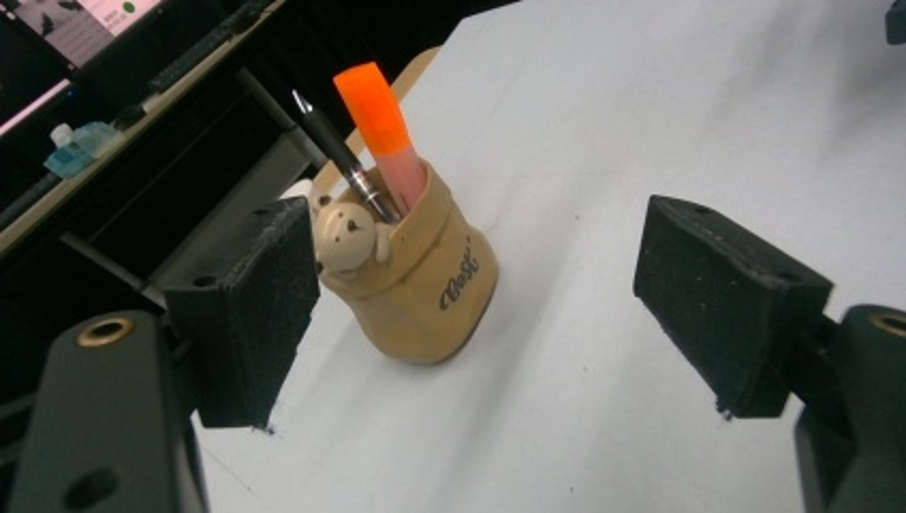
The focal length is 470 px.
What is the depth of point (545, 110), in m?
0.351
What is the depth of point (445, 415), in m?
0.222
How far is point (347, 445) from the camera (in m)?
0.239
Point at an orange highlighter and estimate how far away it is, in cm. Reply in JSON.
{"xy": [364, 86], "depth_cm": 20.5}
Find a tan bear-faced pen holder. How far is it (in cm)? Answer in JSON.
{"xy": [417, 296], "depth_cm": 21.3}
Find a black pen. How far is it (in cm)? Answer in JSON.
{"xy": [315, 122], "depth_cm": 24.3}
